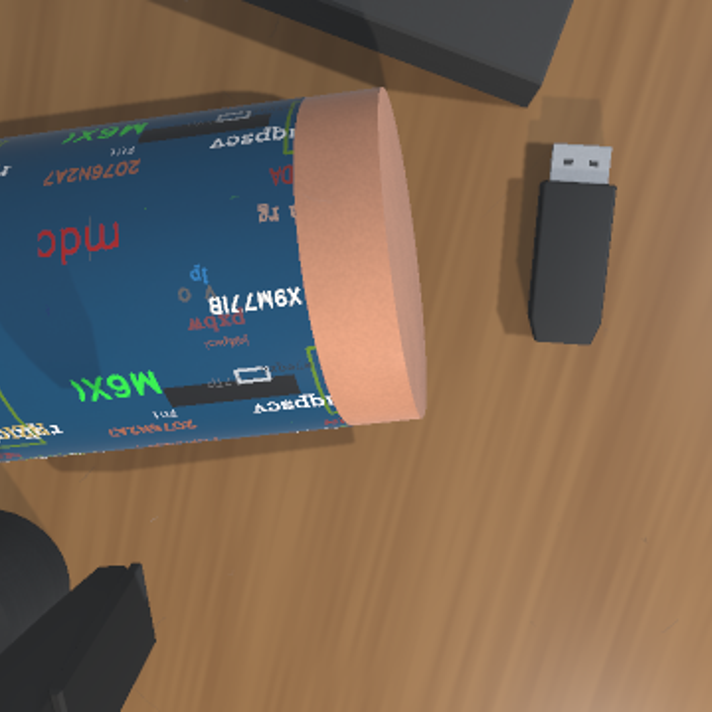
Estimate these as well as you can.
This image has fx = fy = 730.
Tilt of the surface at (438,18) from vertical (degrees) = 90°
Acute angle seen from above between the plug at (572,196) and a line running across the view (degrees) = 87°
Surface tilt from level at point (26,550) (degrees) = 90°
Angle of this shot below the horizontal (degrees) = 76°
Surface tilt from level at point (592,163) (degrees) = 0°
